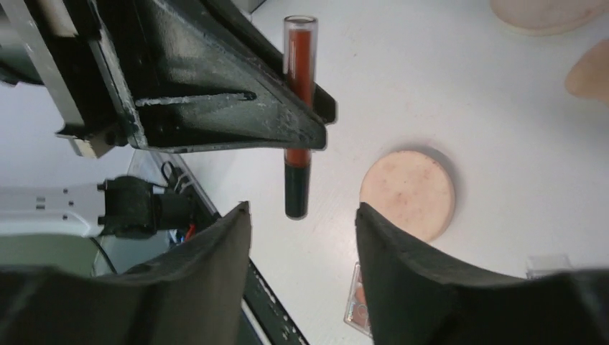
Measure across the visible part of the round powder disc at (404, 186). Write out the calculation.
True size: about 8.5 cm
Edge pixels: (373, 165), (451, 217)
Apparent size = sqrt((451 - 373)^2 + (217 - 165)^2) = 94 px
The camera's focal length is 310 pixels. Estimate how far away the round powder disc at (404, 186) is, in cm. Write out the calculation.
Distance from the camera = focal length * true size / apparent size = 310 * 8.5 / 94 = 28.0 cm
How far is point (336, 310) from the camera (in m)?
0.335
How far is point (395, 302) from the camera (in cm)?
8.5
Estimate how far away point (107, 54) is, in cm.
11.5
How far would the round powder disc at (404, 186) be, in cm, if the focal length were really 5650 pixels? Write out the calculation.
Distance from the camera = focal length * true size / apparent size = 5650 * 8.5 / 94 = 510.9 cm
